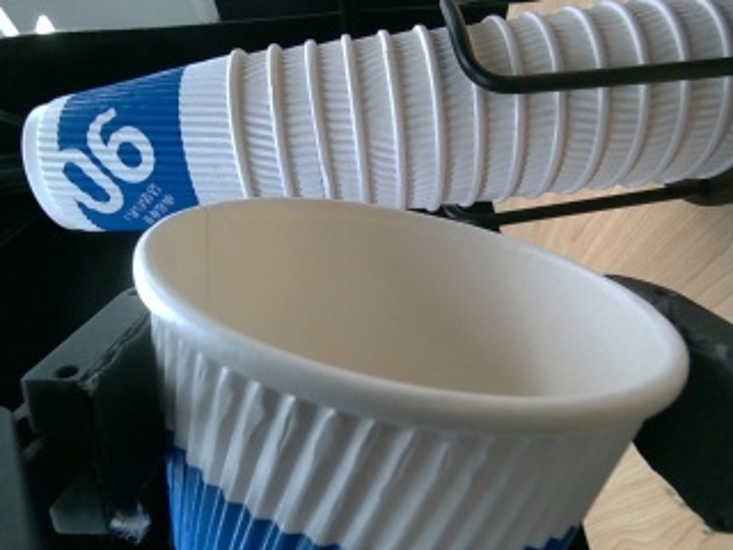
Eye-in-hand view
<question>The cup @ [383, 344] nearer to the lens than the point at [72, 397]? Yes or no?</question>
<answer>no</answer>
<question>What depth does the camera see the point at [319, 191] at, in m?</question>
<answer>0.199</answer>
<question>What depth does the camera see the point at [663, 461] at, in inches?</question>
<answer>3.0</answer>
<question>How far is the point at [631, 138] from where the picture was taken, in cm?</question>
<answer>19.4</answer>
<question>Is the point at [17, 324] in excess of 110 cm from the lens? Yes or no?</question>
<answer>yes</answer>
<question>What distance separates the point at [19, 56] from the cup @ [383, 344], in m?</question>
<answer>1.491</answer>
